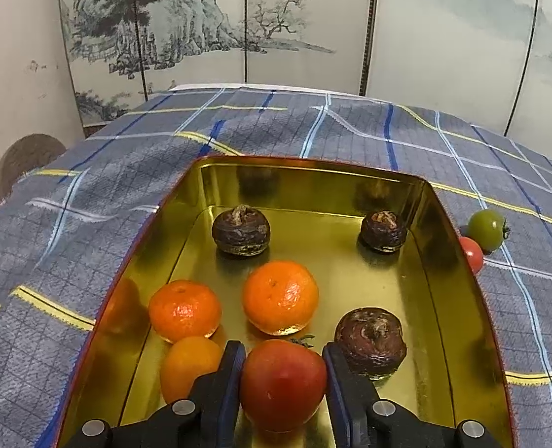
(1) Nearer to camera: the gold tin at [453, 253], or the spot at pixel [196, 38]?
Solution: The gold tin at [453, 253]
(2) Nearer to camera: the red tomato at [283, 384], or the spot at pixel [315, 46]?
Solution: The red tomato at [283, 384]
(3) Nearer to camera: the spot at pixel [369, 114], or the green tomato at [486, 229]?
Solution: The green tomato at [486, 229]
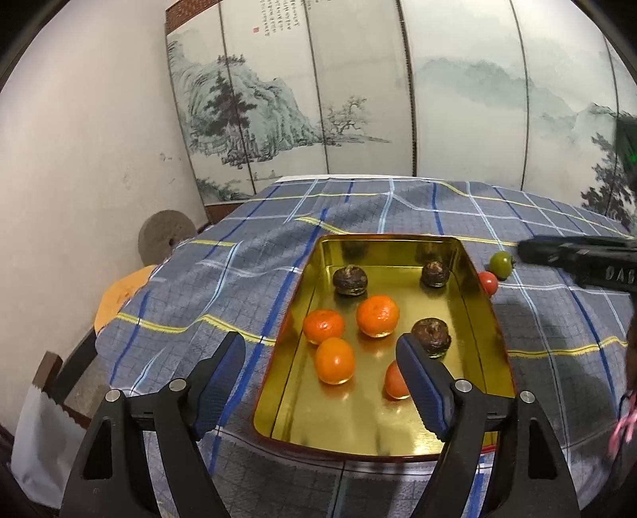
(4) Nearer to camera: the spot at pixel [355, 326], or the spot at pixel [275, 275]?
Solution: The spot at pixel [355, 326]
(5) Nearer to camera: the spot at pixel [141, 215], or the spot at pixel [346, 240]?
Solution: The spot at pixel [346, 240]
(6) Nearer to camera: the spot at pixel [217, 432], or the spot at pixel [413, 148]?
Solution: The spot at pixel [217, 432]
